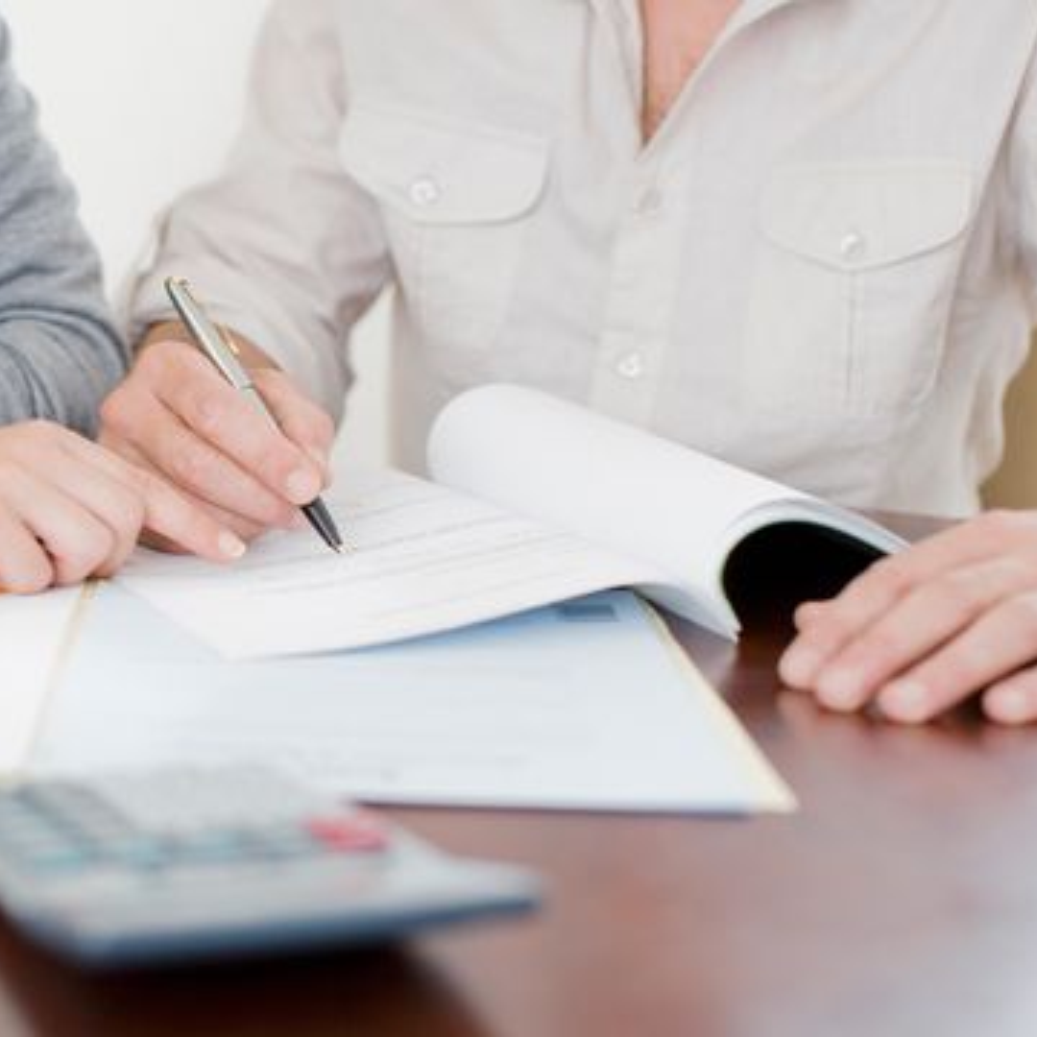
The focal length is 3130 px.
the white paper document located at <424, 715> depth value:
1.014 m.
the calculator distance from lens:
0.816 m.
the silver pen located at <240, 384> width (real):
0.009 m.
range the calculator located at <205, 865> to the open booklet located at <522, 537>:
0.435 m.
